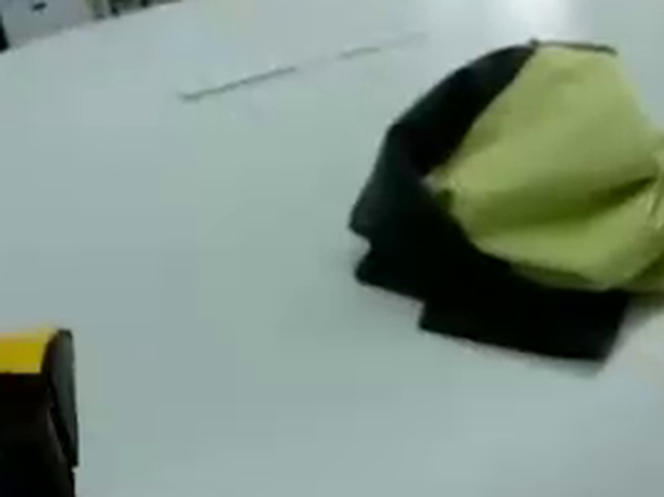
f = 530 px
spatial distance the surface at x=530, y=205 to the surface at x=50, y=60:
820 millimetres
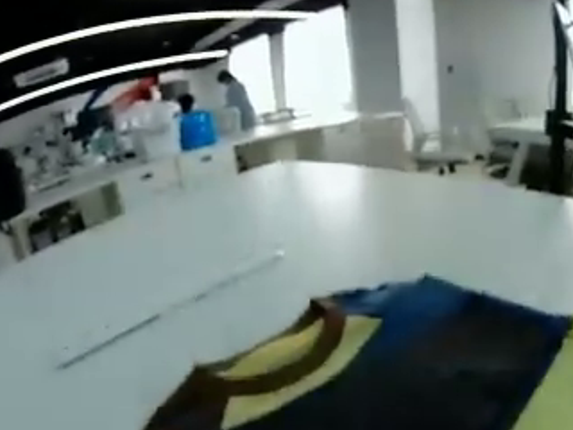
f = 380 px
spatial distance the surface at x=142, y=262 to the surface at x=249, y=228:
175 millimetres
